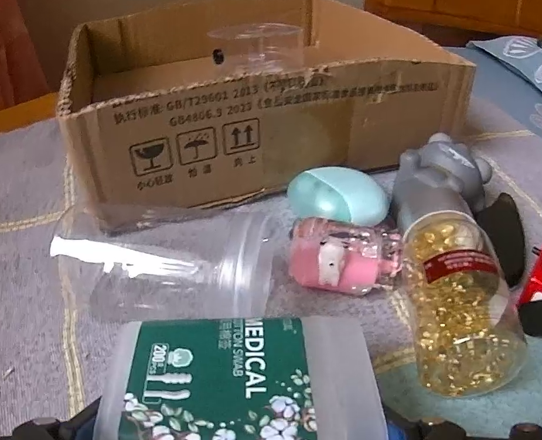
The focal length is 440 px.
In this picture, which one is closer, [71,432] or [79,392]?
[71,432]

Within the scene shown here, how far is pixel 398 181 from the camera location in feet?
0.696

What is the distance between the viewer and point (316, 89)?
20.6 centimetres

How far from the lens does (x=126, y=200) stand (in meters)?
0.204

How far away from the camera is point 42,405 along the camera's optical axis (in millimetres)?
140

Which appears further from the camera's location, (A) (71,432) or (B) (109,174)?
(B) (109,174)

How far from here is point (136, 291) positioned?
6.57 inches

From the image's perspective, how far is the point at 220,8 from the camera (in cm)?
38.0

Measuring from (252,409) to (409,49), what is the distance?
0.955 feet

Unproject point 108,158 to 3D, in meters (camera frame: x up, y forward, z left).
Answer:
(0.030, 0.187, 0.074)

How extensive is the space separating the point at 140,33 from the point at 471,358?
37.5cm

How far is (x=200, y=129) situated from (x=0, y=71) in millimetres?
527

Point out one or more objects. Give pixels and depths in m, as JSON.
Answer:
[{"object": "swab tub", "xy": [240, 411], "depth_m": 0.084}]

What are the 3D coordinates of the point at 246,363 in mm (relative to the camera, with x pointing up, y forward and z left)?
(-33, 94, 5)

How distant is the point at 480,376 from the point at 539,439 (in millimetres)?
74

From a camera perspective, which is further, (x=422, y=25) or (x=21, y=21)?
(x=422, y=25)

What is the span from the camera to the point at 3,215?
22.6cm

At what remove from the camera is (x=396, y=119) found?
0.238 m
